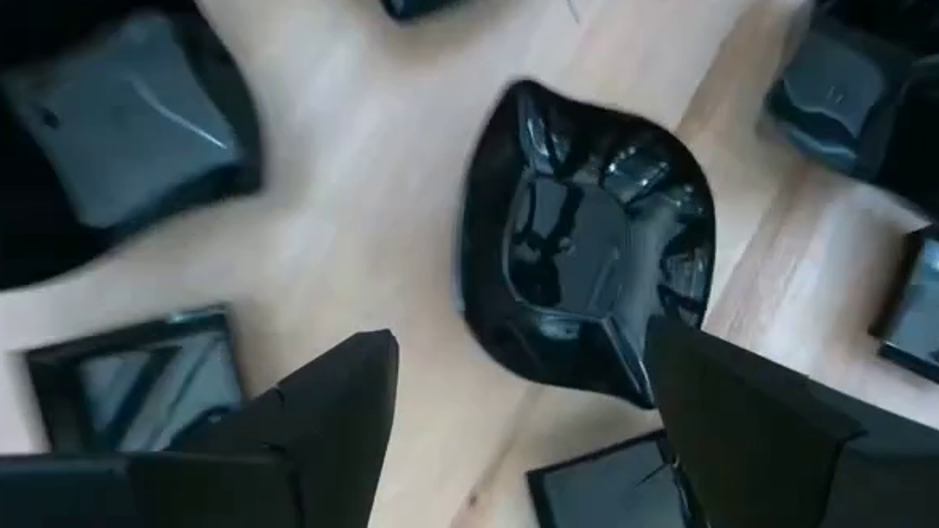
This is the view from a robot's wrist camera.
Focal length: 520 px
- Along the line the hand is pointing, how far ahead of the fingertips does the rounded dish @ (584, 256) lie?
(A) 4.7cm (B) 10.1cm (C) 1.0cm (D) 2.2cm
- (A) 4.7cm
- side-to-side offset of the rounded dish from fingertips
(A) left 2.4cm (B) right 2.4cm
- (B) right 2.4cm
